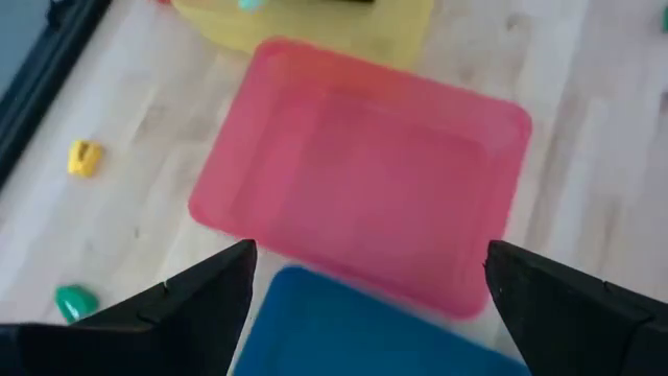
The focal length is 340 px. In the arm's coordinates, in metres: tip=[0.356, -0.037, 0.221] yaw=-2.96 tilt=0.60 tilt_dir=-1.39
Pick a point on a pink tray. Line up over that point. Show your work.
Pink tray: pixel (360, 172)
Going straight down, the gripper lands at: (349, 270)
Gap right in the image ≈ 0.013 m
Gap up in the image ≈ 0.097 m
Image right, in the arm's axes = (cos(yaw), sin(yaw)) = (cos(-2.96), sin(-2.96)) = (-0.984, -0.181)
Image up, in the arm's axes = (-sin(yaw), cos(yaw)) = (0.181, -0.984)
Move = gap right × image right + gap up × image up = 0.013 × (-0.984, -0.181) + 0.097 × (0.181, -0.984) = (0.005, -0.098) m
Target = tip + move = (0.356, -0.037) + (0.005, -0.098) = (0.361, -0.135) m
Length of the move = √(0.005² + (-0.098)²) = 0.098 m
Lined up before moving (within 0.02 m)? 0.098 ≥ 0.02, so no
